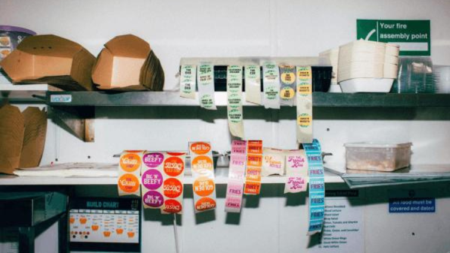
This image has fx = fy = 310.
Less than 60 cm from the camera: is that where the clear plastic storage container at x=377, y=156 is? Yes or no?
no
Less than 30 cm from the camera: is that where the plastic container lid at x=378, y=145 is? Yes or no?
no
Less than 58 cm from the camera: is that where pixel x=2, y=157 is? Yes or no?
no
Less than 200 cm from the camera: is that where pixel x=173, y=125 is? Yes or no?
yes
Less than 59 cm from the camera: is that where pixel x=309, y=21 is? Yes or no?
no
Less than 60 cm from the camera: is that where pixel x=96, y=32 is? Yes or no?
no
